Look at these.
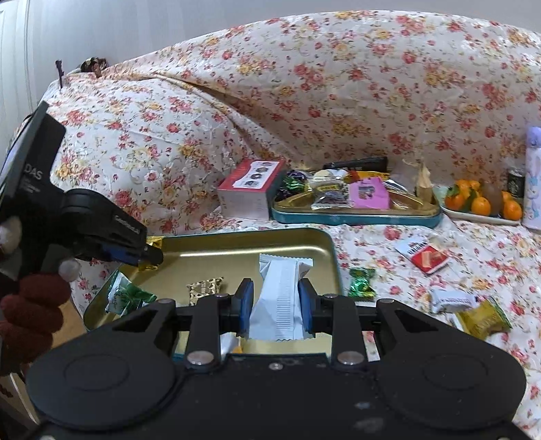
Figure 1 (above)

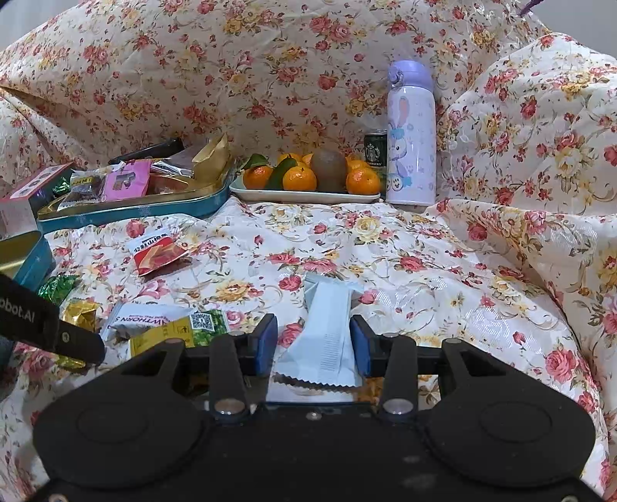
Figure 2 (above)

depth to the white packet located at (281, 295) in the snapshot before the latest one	123 mm
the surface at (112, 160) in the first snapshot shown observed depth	349 mm
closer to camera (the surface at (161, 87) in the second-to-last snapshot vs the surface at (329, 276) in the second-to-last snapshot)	the surface at (329, 276) in the second-to-last snapshot
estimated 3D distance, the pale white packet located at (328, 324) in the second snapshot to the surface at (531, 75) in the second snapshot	330 mm
